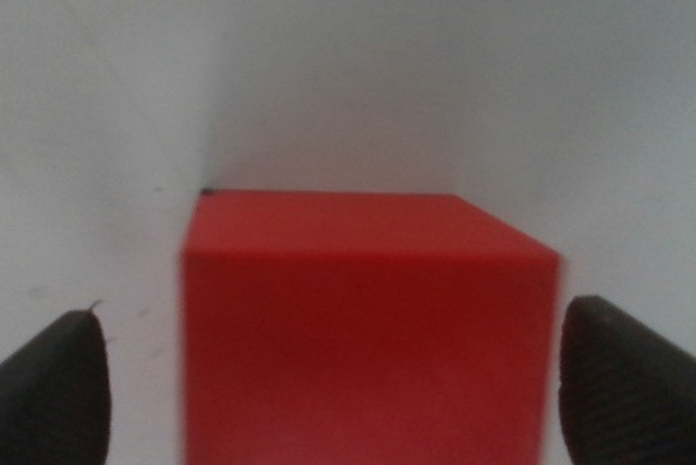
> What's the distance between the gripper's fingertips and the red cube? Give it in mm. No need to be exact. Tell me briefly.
Looks like 12 mm.
